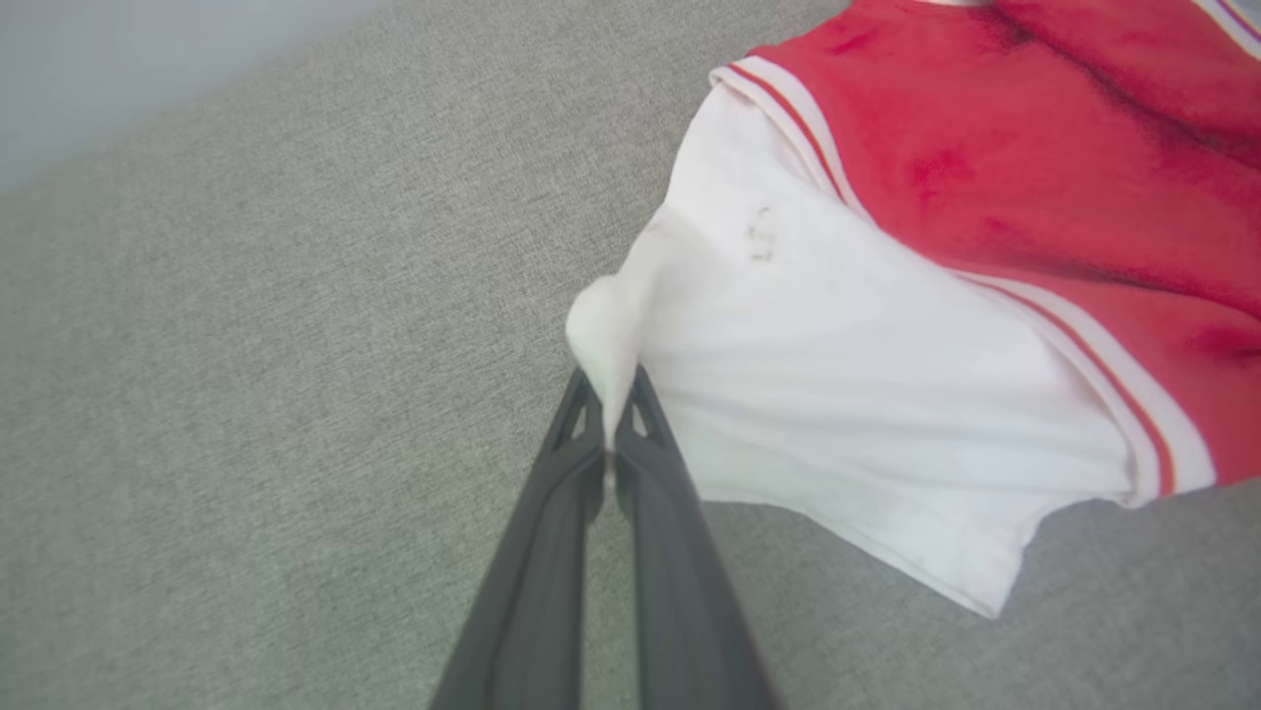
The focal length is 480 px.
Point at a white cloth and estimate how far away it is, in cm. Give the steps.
Location: (878, 410)
Edges: (639, 236), (1027, 542)
Size in the image = sqrt((1027 - 639)**2 + (542 - 236)**2) = 494 px
Real size ~ 13.3 cm
Depth = focal length * real size / size in the image = 480 * 13.3 / 494 = 12.9 cm
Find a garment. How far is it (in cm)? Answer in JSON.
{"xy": [917, 304], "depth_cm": 12.9}
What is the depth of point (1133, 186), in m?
0.142
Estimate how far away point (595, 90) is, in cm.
17.4
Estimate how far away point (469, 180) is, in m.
0.165
